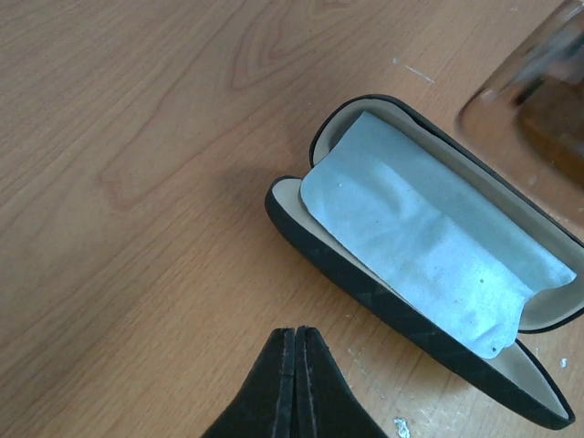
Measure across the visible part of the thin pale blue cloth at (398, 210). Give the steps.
Actual size ≈ 13.6 cm
Endpoints: (330, 152), (520, 312)
Apparent size = √((520 - 330)² + (312 - 152)²) = 248 px
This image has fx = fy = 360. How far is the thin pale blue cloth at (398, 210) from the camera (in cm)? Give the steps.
Depth = focal length × actual size / apparent size = 360 × 13.6 / 248 = 19.7 cm
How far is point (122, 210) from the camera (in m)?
0.170
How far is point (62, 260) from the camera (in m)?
0.157
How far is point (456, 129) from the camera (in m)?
0.239
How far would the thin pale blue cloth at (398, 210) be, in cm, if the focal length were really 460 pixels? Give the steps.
Depth = focal length × actual size / apparent size = 460 × 13.6 / 248 = 25.2 cm
